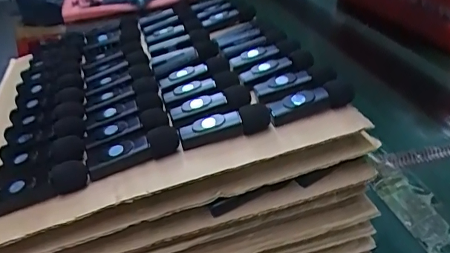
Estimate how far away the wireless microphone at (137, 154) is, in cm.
29.8
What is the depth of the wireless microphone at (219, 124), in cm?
30.6
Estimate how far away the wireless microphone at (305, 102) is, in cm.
31.2
